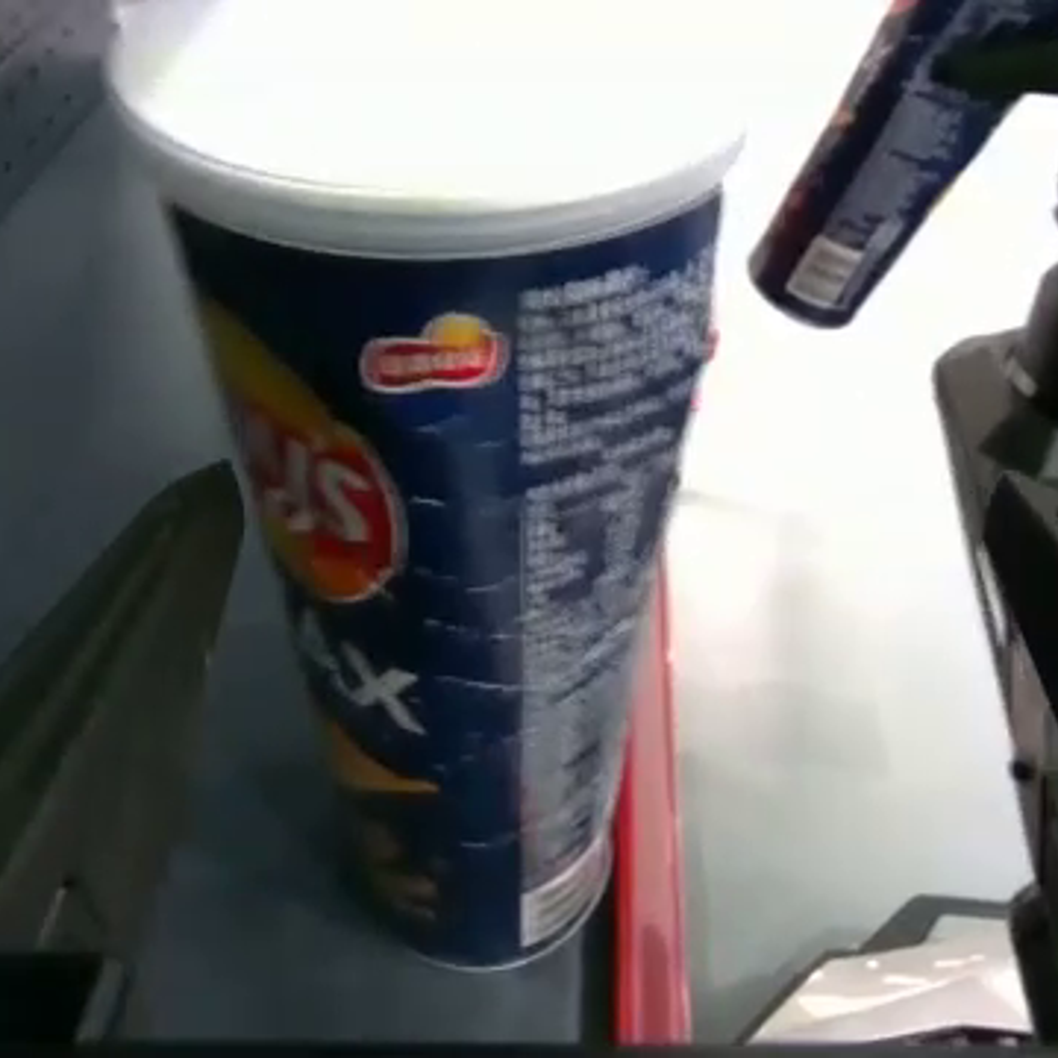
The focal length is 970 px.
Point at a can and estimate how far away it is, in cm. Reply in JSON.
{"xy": [912, 130], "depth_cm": 40.3}
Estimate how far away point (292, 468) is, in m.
0.129
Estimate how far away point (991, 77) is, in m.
0.380
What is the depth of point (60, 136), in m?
0.514
